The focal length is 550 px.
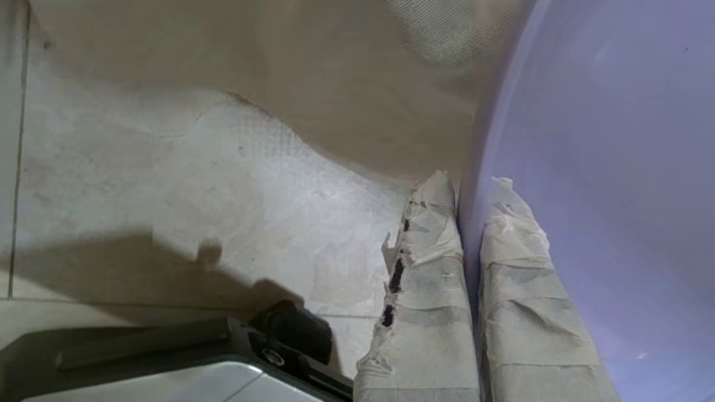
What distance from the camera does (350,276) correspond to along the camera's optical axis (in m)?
0.698

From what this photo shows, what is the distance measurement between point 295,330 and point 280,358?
4.32 inches

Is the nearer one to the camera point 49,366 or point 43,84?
point 49,366

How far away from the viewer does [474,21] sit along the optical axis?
0.167 meters

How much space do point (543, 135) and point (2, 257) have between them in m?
0.601

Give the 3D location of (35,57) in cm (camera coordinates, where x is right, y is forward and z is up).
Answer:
(-29.6, 55.3, 13.3)

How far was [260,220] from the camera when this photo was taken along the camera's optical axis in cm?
65.0

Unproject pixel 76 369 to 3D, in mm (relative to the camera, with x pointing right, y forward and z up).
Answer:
(-204, 421, -124)

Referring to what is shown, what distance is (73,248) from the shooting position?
23.76 inches

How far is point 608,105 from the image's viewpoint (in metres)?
0.151

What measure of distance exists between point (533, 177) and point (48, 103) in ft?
1.790

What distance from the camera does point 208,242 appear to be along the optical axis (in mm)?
640

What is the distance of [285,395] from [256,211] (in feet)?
0.847

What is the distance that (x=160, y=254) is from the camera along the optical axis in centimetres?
62.9

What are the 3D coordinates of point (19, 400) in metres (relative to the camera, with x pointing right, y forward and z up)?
(-0.234, 0.404, -0.140)

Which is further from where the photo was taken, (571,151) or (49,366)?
(49,366)

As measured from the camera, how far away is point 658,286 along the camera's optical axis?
16.8cm

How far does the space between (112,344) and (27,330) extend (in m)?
0.229

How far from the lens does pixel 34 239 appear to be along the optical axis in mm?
591

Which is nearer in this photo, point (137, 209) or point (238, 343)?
point (238, 343)

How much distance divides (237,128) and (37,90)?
0.183m

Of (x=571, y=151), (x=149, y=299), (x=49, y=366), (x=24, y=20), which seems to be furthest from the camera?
(x=149, y=299)

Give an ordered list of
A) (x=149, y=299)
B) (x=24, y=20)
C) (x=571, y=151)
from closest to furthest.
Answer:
1. (x=571, y=151)
2. (x=24, y=20)
3. (x=149, y=299)
